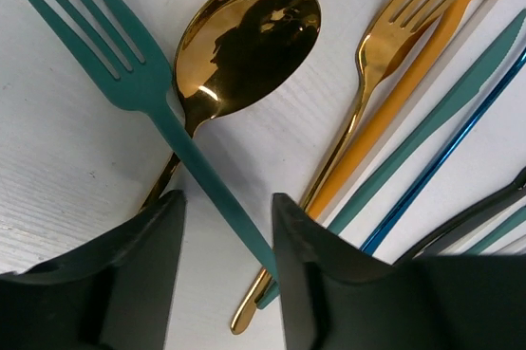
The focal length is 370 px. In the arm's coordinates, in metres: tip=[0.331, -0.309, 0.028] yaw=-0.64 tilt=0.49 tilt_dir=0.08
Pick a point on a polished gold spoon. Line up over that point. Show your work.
Polished gold spoon: at (250, 37)
Going straight down, the gripper lands at: (226, 196)
Error right in the picture: about 0.010 m
Error up in the picture: about 0.062 m
Picture right, in the arm's axes = (cos(yaw), sin(yaw)) = (cos(-0.64), sin(-0.64)) = (0.802, -0.597)
Picture up, in the arm's axes = (-sin(yaw), cos(yaw)) = (0.597, 0.802)
Move = error right * picture right + error up * picture up = 0.010 * (0.802, -0.597) + 0.062 * (0.597, 0.802) = (0.045, 0.044) m
Target = tip + move = (0.331, -0.309) + (0.045, 0.044) = (0.376, -0.265) m
Length of the move = sqrt(0.045^2 + 0.044^2) = 0.063 m
Lined up already (within 0.02 m)? 0.063 >= 0.02, so no
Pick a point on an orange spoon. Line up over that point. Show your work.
Orange spoon: at (435, 47)
Going straight down, the gripper lands at: (226, 196)
Error right in the picture: about 0.088 m
Error up in the picture: about 0.052 m
Picture right, in the arm's axes = (cos(yaw), sin(yaw)) = (cos(-0.64), sin(-0.64)) = (0.802, -0.597)
Picture up, in the arm's axes = (-sin(yaw), cos(yaw)) = (0.597, 0.802)
Move = error right * picture right + error up * picture up = 0.088 * (0.802, -0.597) + 0.052 * (0.597, 0.802) = (0.102, -0.011) m
Target = tip + move = (0.331, -0.309) + (0.102, -0.011) = (0.433, -0.320) m
Length of the move = sqrt(0.102^2 + (-0.011)^2) = 0.103 m
Lined up already (within 0.02 m)? 0.103 >= 0.02, so no
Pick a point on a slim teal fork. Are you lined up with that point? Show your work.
Slim teal fork: at (132, 80)
Going straight down, the gripper lands at: (226, 196)
Error right in the picture: about -0.029 m
Error up in the picture: about 0.052 m
Picture right, in the arm's axes = (cos(yaw), sin(yaw)) = (cos(-0.64), sin(-0.64)) = (0.802, -0.597)
Picture up, in the arm's axes = (-sin(yaw), cos(yaw)) = (0.597, 0.802)
Move = error right * picture right + error up * picture up = -0.029 * (0.802, -0.597) + 0.052 * (0.597, 0.802) = (0.008, 0.059) m
Target = tip + move = (0.331, -0.309) + (0.008, 0.059) = (0.339, -0.250) m
Length of the move = sqrt(0.008^2 + 0.059^2) = 0.060 m
Lined up (within 0.02 m)? 0.060 >= 0.02, so no
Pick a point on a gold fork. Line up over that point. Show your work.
Gold fork: at (387, 41)
Going straight down, the gripper lands at: (226, 196)
Error right in the picture: about 0.065 m
Error up in the picture: about 0.056 m
Picture right, in the arm's axes = (cos(yaw), sin(yaw)) = (cos(-0.64), sin(-0.64)) = (0.802, -0.597)
Picture up, in the arm's axes = (-sin(yaw), cos(yaw)) = (0.597, 0.802)
Move = error right * picture right + error up * picture up = 0.065 * (0.802, -0.597) + 0.056 * (0.597, 0.802) = (0.086, 0.006) m
Target = tip + move = (0.331, -0.309) + (0.086, 0.006) = (0.417, -0.303) m
Length of the move = sqrt(0.086^2 + 0.006^2) = 0.086 m
Lined up already (within 0.02 m)? 0.086 >= 0.02, so no
